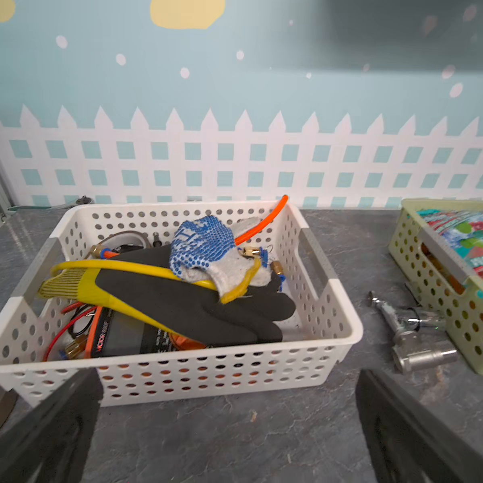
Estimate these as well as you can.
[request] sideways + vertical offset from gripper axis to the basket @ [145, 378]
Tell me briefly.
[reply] Go 2.5 inches to the left and 4.2 inches down.
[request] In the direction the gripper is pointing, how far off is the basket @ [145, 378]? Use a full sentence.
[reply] Only counting the approach direction, the basket @ [145, 378] is forward of the fingertip plane by 3.3 inches.
